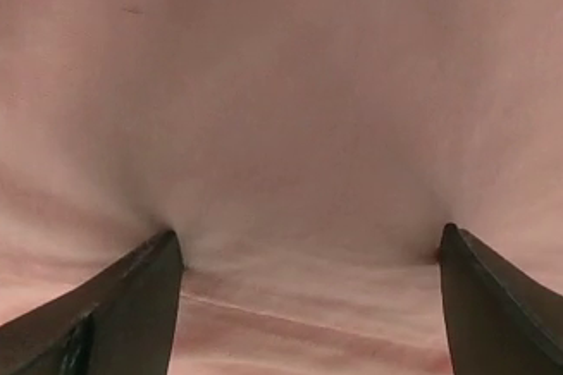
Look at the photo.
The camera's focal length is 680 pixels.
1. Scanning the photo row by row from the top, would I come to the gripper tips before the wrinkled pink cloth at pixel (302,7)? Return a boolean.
False
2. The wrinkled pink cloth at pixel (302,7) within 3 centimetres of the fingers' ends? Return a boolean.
False
